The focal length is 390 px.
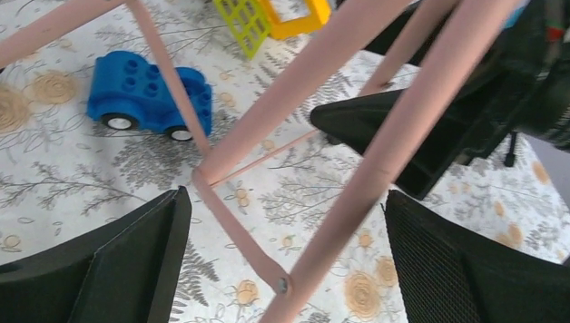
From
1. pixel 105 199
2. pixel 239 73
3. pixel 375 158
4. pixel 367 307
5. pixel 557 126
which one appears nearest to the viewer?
pixel 375 158

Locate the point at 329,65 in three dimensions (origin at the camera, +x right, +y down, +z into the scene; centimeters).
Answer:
(2.0, -4.2, 17.0)

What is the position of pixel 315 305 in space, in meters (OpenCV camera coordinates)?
(0.026, 0.121, 0.332)

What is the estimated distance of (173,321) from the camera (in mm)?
271

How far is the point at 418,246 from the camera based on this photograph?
10.8 cm

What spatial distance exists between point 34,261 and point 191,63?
0.31 metres

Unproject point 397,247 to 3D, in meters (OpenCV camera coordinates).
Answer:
(0.037, 0.029, 0.131)

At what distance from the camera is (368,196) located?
0.456 feet

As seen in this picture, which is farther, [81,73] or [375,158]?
[81,73]

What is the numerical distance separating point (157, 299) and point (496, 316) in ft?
0.29

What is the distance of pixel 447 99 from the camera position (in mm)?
120

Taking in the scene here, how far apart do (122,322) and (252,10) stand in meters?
0.36

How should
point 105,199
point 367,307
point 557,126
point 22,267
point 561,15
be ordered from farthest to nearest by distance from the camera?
point 367,307 → point 105,199 → point 557,126 → point 561,15 → point 22,267

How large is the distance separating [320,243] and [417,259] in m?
0.05

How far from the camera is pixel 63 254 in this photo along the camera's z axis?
0.276 feet

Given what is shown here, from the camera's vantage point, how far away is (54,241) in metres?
0.25

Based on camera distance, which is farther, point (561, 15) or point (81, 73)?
point (81, 73)

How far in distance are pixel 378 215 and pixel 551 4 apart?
28.1 centimetres

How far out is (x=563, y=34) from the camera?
15.4 cm

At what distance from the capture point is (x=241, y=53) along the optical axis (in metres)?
0.40

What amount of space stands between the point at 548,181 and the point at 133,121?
0.66 m

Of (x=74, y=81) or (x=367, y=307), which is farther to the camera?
(x=367, y=307)

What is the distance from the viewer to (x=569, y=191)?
2.300 feet
